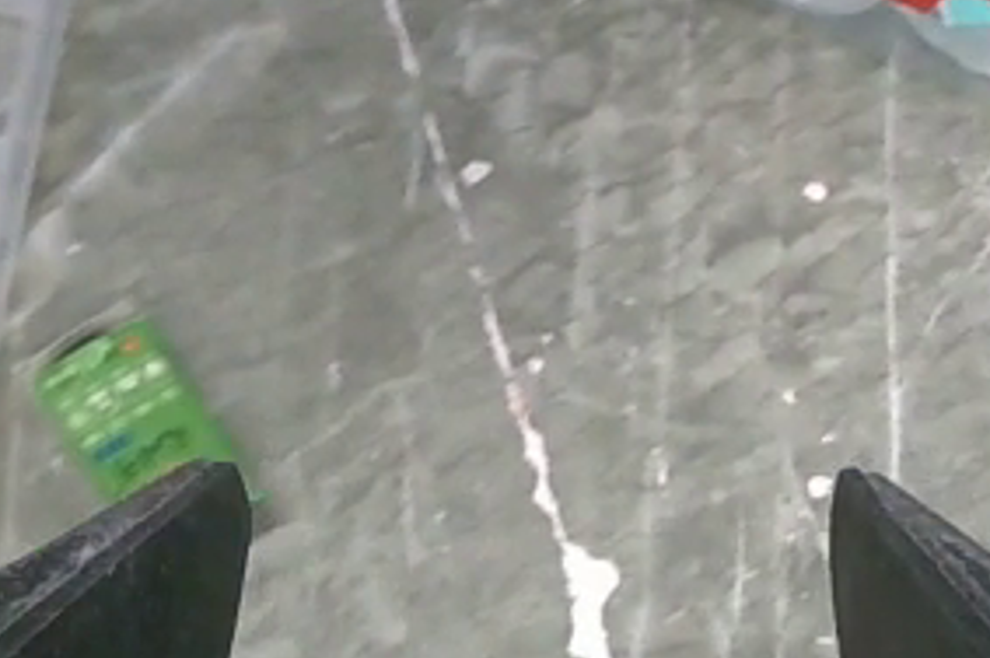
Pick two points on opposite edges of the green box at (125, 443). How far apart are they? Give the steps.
Actual span: about 3.3 cm
Endpoints: (85, 471), (198, 395)
Span in pixels = sqrt((198 - 85)^2 + (471 - 395)^2) = 136 px
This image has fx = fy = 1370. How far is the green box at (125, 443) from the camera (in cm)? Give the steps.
Distance from the camera = focal length * actual span / span in pixels = 1370 * 3.3 / 136 = 33.2 cm
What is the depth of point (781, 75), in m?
0.448
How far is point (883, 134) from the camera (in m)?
0.456
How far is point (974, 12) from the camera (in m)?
0.423
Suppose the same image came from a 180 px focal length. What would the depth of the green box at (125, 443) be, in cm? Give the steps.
Distance from the camera = focal length * actual span / span in pixels = 180 * 3.3 / 136 = 4.4 cm
